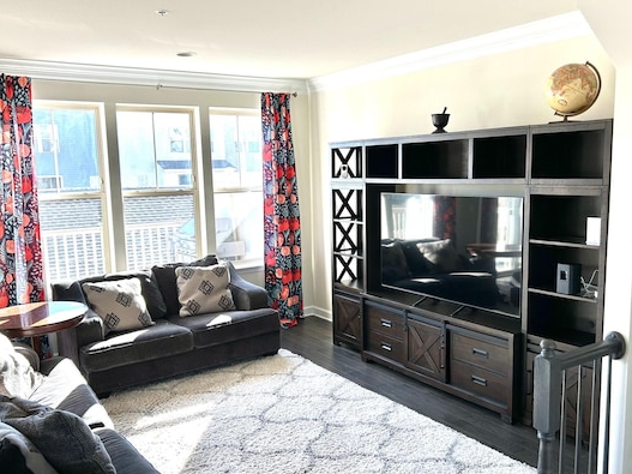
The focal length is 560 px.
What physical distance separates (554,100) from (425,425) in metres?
2.11

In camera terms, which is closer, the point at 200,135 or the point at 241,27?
the point at 241,27

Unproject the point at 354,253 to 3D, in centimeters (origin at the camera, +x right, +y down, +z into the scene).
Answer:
(36, 16, 517)

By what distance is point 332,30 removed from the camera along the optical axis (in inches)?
144

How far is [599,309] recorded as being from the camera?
3047 millimetres

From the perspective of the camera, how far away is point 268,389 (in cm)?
415

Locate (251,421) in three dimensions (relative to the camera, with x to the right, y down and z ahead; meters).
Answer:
(-0.42, 1.20, 3.62)

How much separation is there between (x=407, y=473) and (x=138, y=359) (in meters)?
2.19

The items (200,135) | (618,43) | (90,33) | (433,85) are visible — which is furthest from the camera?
(200,135)

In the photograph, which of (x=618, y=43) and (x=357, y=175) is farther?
(x=357, y=175)

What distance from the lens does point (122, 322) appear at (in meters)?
4.38

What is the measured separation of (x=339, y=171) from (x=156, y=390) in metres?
2.44

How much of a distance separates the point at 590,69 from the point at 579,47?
439mm

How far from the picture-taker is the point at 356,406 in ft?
12.6

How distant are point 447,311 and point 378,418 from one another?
95cm

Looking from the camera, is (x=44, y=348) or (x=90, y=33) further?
(x=44, y=348)

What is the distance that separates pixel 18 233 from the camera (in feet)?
14.8

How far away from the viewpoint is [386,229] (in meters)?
4.70

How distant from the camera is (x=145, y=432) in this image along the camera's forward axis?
3.51m

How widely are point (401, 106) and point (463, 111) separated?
28.5 inches

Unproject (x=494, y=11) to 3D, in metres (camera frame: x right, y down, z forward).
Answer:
(1.05, -1.32, 3.27)

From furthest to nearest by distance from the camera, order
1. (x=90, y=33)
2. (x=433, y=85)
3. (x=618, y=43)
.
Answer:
(x=433, y=85) > (x=90, y=33) > (x=618, y=43)

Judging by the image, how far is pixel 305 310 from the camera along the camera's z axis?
6.29 m
